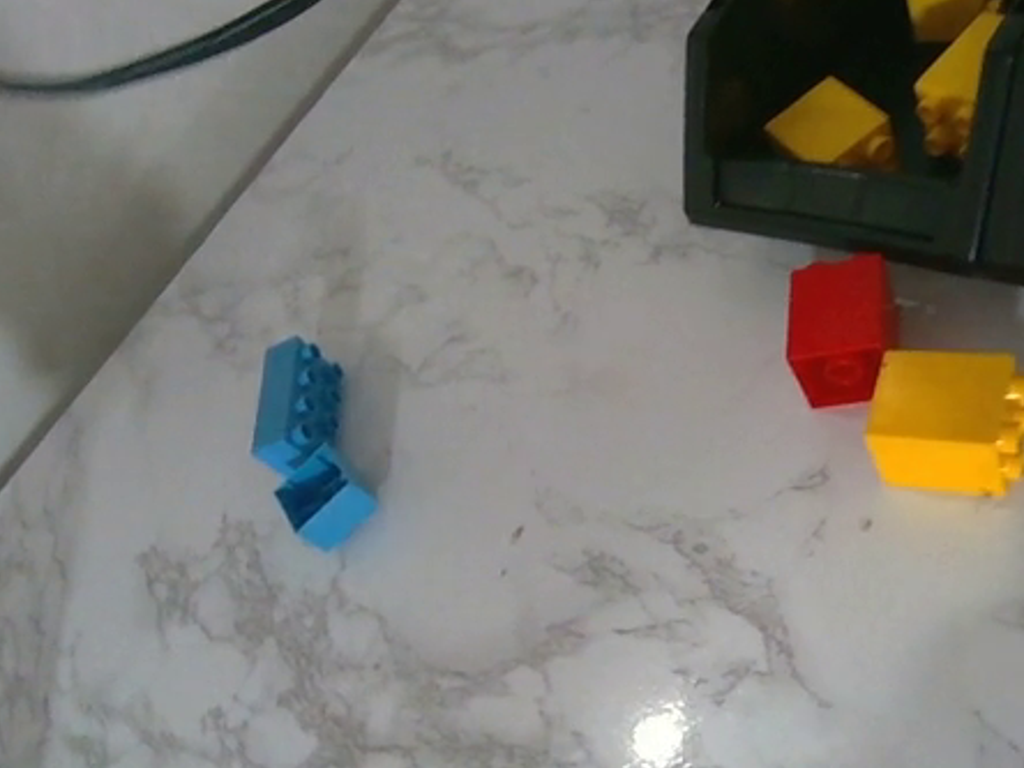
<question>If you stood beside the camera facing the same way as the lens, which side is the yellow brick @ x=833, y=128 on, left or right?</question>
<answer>right</answer>
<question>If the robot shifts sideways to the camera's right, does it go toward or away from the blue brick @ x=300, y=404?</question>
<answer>away from</answer>
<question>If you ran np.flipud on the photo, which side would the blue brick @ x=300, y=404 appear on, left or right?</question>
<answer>left</answer>
